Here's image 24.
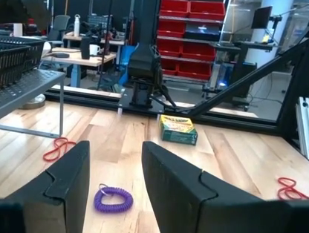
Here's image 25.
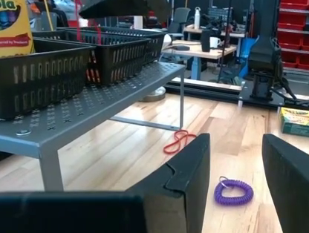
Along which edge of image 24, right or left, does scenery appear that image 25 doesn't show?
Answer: Right.
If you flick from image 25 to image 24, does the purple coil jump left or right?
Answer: Left.
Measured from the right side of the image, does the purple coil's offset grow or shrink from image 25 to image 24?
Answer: Grow.
